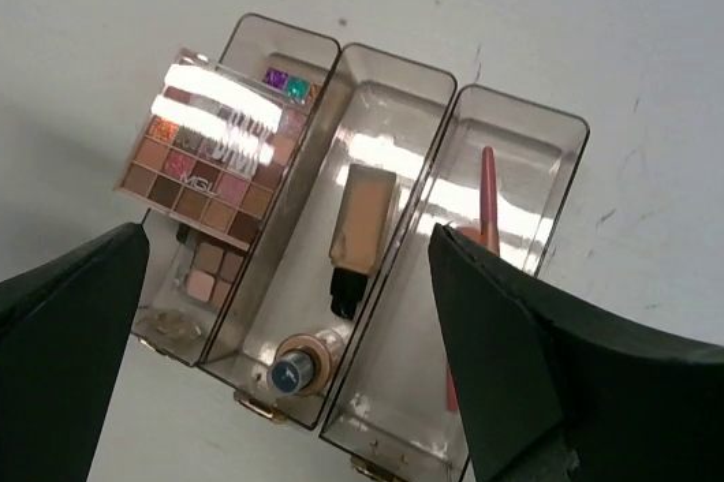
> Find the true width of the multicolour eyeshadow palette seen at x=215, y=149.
97 millimeters
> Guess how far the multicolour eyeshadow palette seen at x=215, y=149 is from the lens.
354 millimeters
